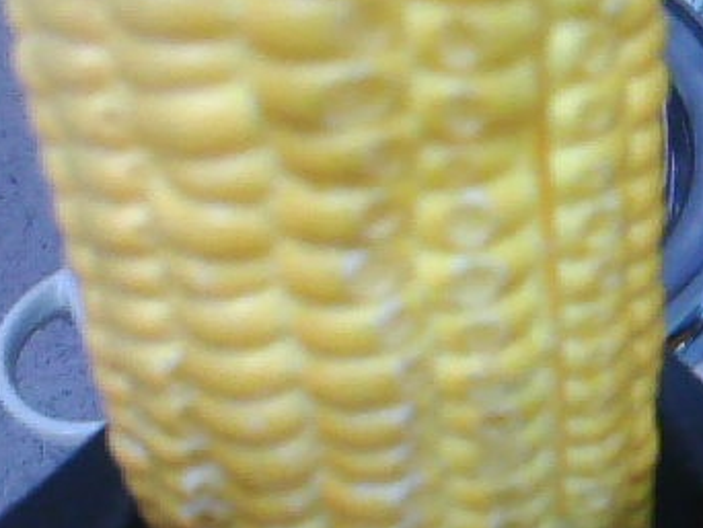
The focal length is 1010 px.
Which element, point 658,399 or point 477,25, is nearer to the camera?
point 477,25

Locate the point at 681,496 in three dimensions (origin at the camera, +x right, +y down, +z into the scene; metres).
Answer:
(0.029, 0.020, 0.091)

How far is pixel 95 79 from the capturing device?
7.6cm

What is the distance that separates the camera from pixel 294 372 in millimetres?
82

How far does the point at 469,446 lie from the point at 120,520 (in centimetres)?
2.9

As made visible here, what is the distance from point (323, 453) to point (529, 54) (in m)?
0.037

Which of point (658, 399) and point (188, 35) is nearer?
point (188, 35)

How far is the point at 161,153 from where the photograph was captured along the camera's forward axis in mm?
77

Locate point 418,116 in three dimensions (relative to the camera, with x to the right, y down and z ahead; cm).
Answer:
(0.5, -1.1, 7.3)

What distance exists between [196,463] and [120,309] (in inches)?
0.57

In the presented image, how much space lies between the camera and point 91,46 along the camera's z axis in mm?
75

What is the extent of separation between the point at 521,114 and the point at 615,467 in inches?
1.39

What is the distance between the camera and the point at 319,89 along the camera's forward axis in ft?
0.235

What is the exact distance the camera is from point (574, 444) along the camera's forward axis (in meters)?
0.089

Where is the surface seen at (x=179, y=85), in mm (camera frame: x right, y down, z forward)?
(-12, -13, 73)

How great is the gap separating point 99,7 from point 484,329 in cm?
3.8

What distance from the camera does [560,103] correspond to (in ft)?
0.249

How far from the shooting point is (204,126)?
0.244 feet

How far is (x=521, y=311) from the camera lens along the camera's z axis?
0.082 meters

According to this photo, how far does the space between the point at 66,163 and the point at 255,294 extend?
19 mm
